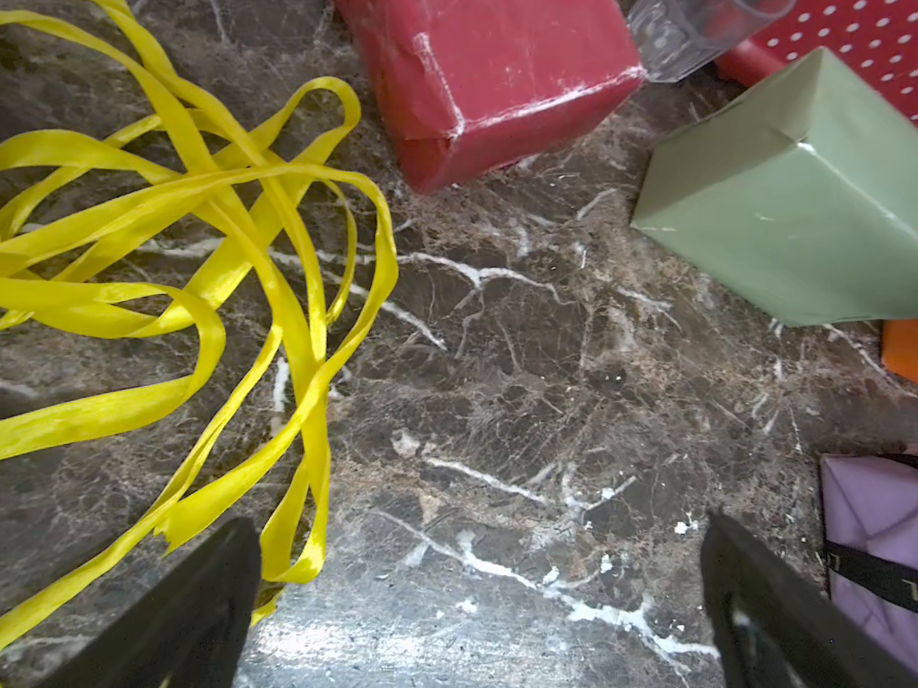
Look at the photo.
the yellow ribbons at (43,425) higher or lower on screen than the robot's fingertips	higher
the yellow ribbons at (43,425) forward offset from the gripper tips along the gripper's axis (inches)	4
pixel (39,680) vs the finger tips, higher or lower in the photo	lower
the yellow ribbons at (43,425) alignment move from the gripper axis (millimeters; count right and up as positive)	[-193, -56]
